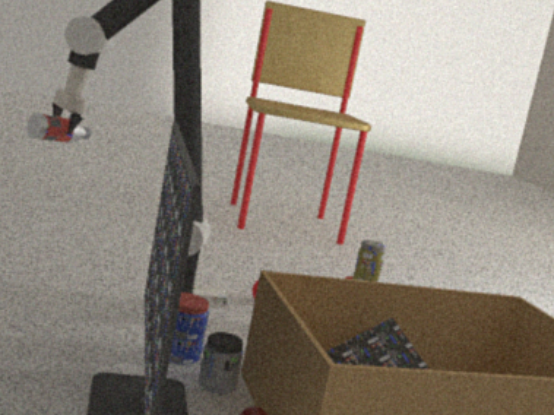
Give the depth of the jar at (221, 363) relative to the camera.
Answer: 1.28 m, roughly.
Work out how far the bottle at (54, 129) is from the camera's viewpoint.
Answer: 1.54 m, roughly.
Measured from the camera, is the surface at (88, 411) farther than the surface at (296, 284)?
Answer: No.
Estimate the camera's range to the surface at (358, 342).
Answer: About 1.34 m.
Estimate depth: the surface at (486, 366).
Answer: Roughly 1.56 m.
what is distance of the monitor at (124, 392) to the camera
Answer: 1.22 m or so.
Tell me the distance from the viewpoint to the surface at (263, 40).
Answer: Roughly 2.75 m.
